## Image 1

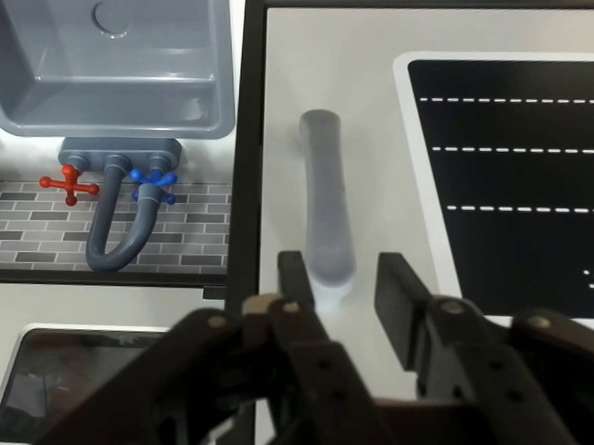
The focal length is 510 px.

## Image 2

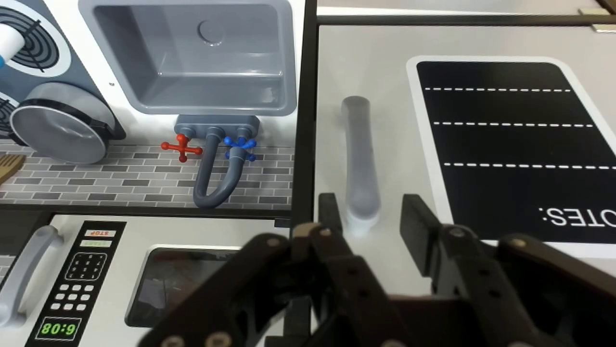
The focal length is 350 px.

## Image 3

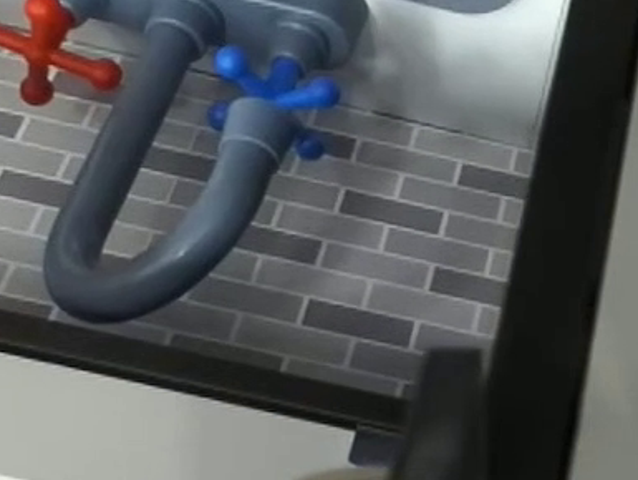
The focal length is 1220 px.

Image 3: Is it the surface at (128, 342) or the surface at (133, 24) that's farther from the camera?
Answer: The surface at (133, 24), I'd say.
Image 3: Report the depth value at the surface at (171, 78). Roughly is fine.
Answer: 48 cm, roughly.
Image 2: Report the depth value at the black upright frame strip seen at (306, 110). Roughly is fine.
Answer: It's roughly 27 cm from the lens.
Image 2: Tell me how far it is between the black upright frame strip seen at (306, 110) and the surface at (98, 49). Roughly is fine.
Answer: roughly 36 cm
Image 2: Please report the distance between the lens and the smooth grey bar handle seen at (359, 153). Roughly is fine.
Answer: About 20 cm.
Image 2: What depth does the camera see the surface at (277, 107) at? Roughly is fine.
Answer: I'd say 52 cm.
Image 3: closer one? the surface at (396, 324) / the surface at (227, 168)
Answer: The closer one is the surface at (227, 168).
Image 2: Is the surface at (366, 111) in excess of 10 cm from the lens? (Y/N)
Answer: Y
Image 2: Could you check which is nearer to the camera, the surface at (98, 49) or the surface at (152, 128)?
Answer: The surface at (98, 49) is in front.
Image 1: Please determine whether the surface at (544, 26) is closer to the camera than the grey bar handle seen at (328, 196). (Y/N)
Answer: N
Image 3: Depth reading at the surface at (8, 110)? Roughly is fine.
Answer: The surface at (8, 110) sits about 55 cm away.
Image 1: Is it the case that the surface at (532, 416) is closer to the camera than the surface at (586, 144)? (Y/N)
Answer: Y
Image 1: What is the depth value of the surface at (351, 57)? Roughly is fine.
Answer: Somewhere near 31 cm.
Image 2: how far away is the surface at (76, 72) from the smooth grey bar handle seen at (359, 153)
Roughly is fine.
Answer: Best guess: 48 cm.
